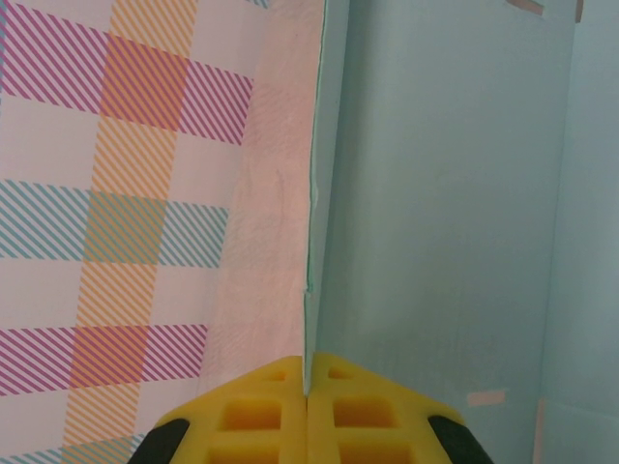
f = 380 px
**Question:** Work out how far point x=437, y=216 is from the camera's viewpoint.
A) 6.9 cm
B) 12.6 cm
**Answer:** B)

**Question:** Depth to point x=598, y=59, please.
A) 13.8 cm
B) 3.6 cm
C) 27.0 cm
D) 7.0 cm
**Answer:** A)

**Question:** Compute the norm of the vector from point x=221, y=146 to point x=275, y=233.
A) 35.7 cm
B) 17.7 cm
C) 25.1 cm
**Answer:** B)

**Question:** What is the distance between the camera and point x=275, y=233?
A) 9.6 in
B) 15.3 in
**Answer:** B)

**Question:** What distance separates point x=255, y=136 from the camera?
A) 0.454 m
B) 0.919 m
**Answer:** A)

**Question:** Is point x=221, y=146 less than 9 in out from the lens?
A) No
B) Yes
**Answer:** A)

